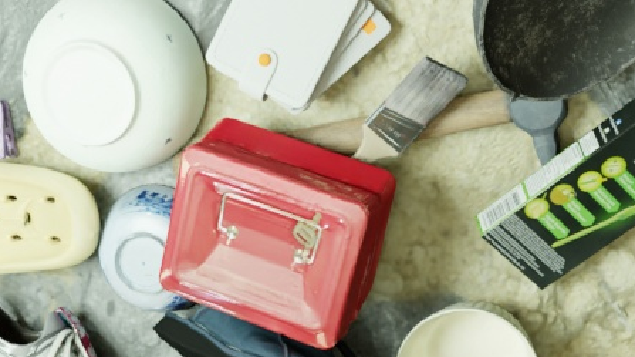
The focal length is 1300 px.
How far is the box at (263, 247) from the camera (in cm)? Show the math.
Endpoints: (173, 195), (378, 264)
True span: about 16.8 cm
Apparent span = sqrt((378 - 173)^2 + (264 - 195)^2) = 216 px
Depth = focal length * true span / apparent span = 1300 * 16.8 / 216 = 101.1 cm
